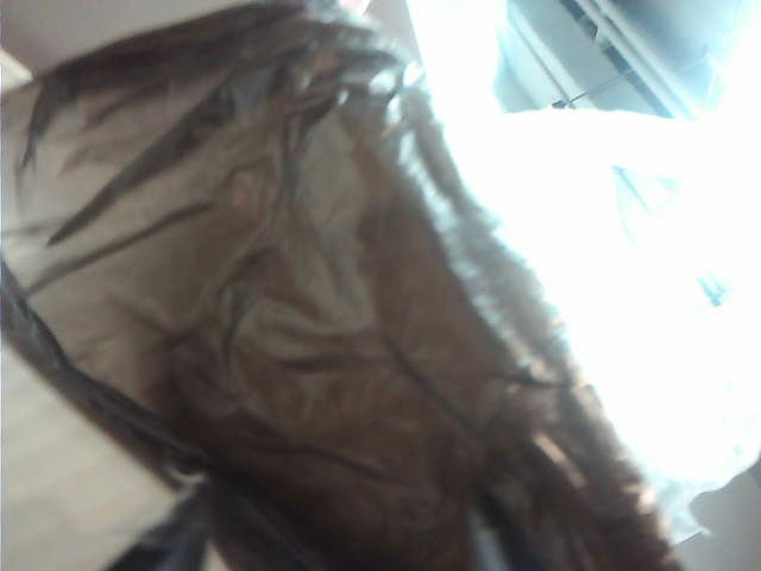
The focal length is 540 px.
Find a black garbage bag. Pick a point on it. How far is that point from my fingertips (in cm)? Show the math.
Where the fingertips would meet: pixel (337, 503), depth ≈ 9.5 cm
Black garbage bag: pixel (257, 274), depth ≈ 11.3 cm
Ahead = object depth - fingertip depth = 11.3 - 9.5 = 1.8 cm
Right of the fingertips ≈ -1.9 cm
Down from the fingertips ≈ -4.1 cm
Distance = √(ahead² + right² + down²) = √(1.8² + (-1.9)² + (-4.1)²) = 4.9 cm
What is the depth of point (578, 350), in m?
0.101
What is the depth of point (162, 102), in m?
0.133
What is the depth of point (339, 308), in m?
0.105
